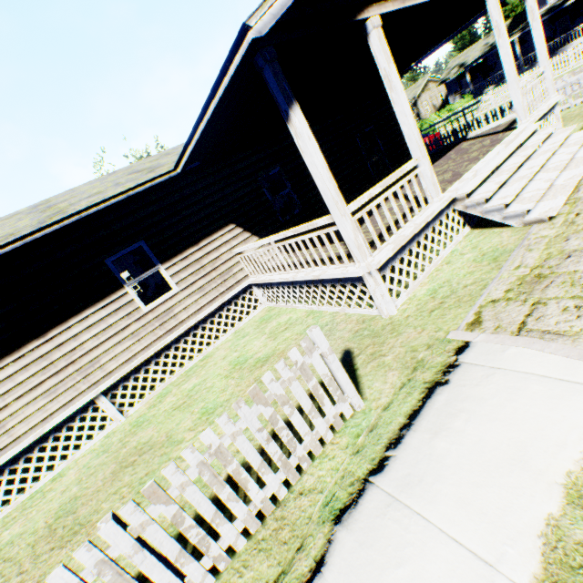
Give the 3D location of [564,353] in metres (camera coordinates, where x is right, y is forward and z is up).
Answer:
(2.71, 2.89, -0.62)

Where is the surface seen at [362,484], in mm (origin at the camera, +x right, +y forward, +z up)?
(681, 2811, -1858)

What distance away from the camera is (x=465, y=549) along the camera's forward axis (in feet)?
6.71

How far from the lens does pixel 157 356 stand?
787cm

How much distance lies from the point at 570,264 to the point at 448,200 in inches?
98.8

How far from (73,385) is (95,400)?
1.97ft

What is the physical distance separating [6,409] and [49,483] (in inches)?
74.8

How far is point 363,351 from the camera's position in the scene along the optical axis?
478cm

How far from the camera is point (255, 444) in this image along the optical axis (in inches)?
165

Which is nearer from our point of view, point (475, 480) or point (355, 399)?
point (475, 480)

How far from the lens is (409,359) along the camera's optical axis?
161 inches

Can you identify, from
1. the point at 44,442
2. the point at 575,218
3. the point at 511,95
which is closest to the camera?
the point at 575,218

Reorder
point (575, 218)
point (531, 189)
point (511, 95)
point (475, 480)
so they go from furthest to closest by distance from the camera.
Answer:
point (511, 95), point (531, 189), point (575, 218), point (475, 480)

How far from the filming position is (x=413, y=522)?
2336 mm

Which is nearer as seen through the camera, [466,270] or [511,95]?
[466,270]

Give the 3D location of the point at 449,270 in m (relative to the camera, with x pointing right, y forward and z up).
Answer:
(3.04, 5.61, 0.41)

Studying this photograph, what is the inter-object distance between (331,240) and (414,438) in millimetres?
6172

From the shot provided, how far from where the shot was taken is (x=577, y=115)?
401 inches

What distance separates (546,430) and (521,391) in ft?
1.44

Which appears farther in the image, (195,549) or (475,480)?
(195,549)

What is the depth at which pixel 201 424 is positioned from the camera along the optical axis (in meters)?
5.39

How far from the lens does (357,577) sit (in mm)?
2221

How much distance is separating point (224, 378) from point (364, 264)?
13.1ft
